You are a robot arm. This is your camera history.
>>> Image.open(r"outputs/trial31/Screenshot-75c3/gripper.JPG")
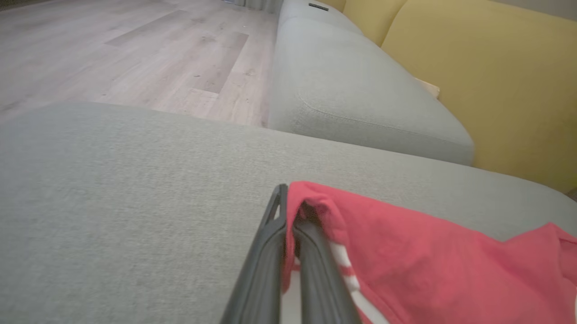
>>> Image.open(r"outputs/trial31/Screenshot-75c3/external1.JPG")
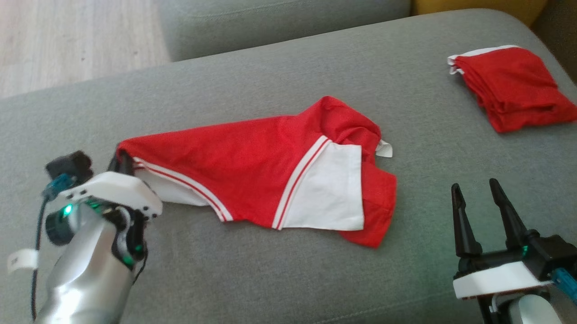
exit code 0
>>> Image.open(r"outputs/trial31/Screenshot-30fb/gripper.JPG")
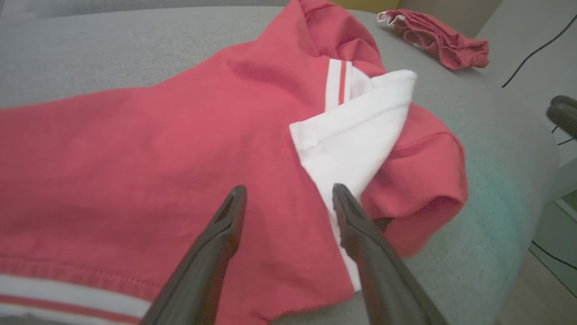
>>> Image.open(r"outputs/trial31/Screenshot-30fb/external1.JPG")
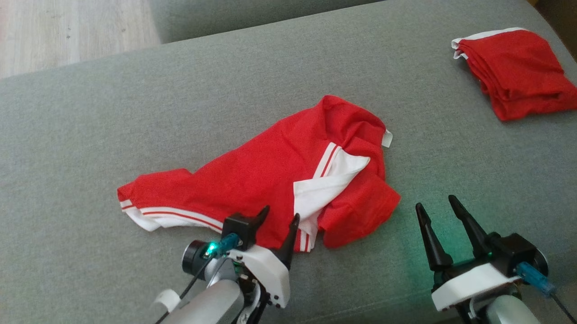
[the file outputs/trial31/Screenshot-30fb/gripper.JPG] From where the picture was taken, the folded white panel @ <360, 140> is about 0.12 m away.
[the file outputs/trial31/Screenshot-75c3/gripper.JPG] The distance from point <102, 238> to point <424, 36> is 1.28 m.
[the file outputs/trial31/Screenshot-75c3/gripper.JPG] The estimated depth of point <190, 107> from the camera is 0.96 m.
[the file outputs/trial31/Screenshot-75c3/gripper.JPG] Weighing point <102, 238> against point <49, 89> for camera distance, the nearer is point <102, 238>.
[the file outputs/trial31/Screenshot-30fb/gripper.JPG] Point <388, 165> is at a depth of 0.12 m.
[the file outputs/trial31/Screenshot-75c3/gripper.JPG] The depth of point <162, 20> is 1.71 m.
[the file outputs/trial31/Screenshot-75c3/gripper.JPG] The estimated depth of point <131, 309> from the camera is 0.13 m.
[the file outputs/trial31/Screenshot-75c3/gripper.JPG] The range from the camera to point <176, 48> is 1.38 m.
